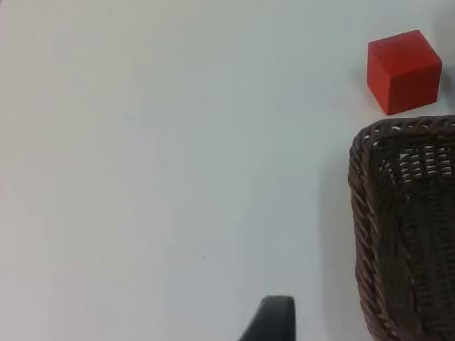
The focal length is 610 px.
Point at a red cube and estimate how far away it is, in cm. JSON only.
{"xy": [404, 65], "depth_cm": 52.3}
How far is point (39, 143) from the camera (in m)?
0.54
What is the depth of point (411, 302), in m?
0.42
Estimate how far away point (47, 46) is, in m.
0.63
